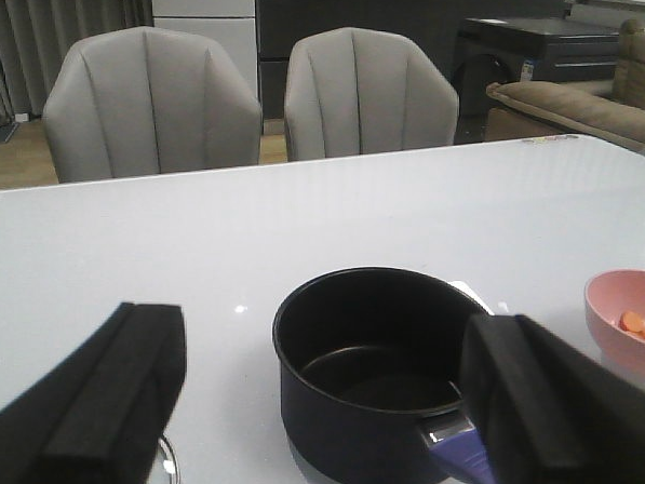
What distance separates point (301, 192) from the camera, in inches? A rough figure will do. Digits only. 32
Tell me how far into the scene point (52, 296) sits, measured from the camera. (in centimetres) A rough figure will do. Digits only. 57
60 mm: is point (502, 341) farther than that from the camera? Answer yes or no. yes
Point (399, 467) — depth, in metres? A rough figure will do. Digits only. 0.36
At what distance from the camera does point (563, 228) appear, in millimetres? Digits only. 732
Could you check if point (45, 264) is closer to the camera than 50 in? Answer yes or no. yes
